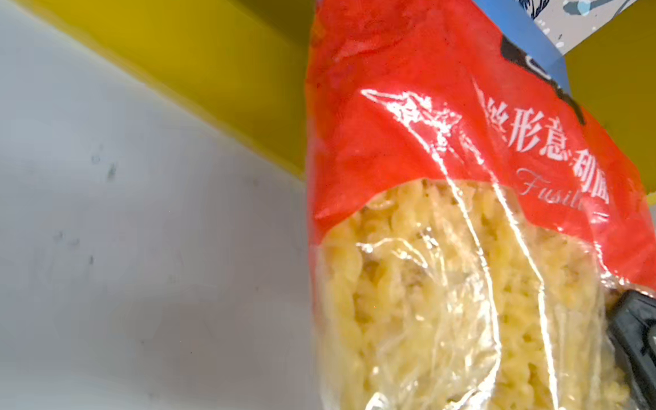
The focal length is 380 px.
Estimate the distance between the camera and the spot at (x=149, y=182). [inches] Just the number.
10.1
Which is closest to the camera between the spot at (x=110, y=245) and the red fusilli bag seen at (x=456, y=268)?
red fusilli bag seen at (x=456, y=268)
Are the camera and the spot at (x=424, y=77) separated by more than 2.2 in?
yep
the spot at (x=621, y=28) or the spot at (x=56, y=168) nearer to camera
spot at (x=56, y=168)
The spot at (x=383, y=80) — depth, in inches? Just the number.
4.0
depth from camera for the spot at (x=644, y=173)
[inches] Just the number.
9.7
